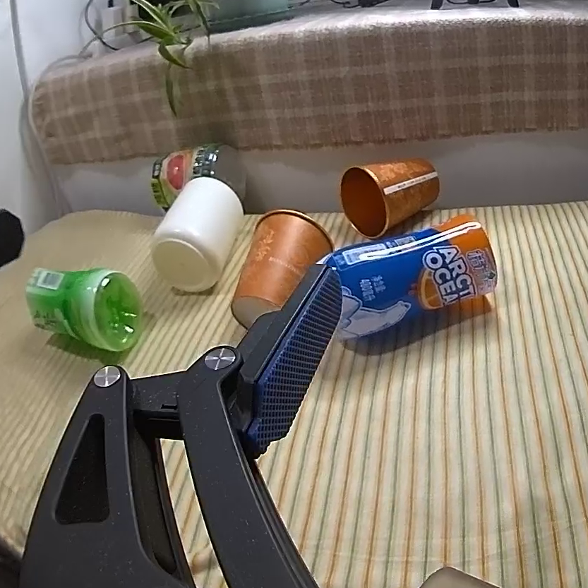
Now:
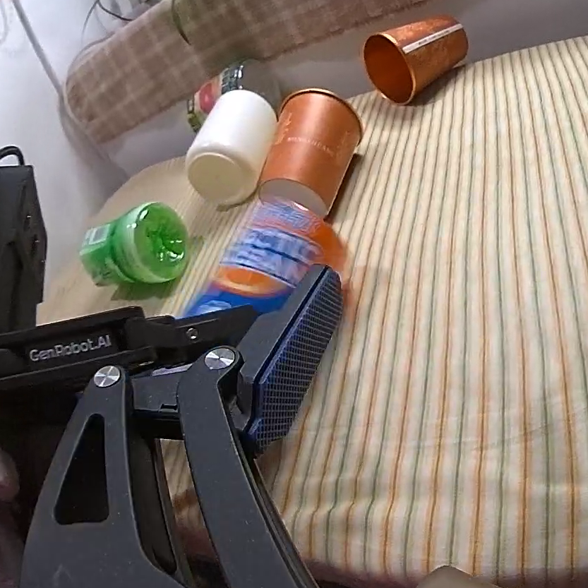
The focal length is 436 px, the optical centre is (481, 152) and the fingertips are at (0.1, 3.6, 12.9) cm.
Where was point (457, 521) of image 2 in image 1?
out of view
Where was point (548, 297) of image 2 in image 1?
[503, 449]
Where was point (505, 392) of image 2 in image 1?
[465, 523]
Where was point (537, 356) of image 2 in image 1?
[493, 496]
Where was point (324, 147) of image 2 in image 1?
[297, 270]
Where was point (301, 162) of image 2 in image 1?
[277, 284]
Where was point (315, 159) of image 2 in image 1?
[289, 282]
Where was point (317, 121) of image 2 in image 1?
[295, 245]
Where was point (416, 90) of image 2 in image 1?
[387, 228]
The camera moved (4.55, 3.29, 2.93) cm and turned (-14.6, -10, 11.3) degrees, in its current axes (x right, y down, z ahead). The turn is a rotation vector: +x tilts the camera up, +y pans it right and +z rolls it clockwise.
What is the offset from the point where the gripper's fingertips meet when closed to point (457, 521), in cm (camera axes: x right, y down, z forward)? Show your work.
In image 1: out of view, so can't triangulate
Depth by eye ≈ 12.4 cm
Right of the camera ≈ -0.9 cm
Down from the camera ≈ 14.4 cm
Offset = (right, down, depth) - fingertips = (-0.9, 14.4, 12.4) - (0.1, 3.6, 12.9) = (-1.0, 10.8, -0.5) cm
Is that point where the fingertips would close? no
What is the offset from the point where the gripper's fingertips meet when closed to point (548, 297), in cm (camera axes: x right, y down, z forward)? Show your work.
In image 1: (503, 449)
Lens distortion: too large to triangulate
Depth by eye ≈ 20.1 cm
Right of the camera ≈ 3.2 cm
Down from the camera ≈ 7.0 cm
Offset = (right, down, depth) - fingertips = (3.2, 7.0, 20.1) - (0.1, 3.6, 12.9) = (3.1, 3.4, 7.2) cm
Is that point where the fingertips would close? no
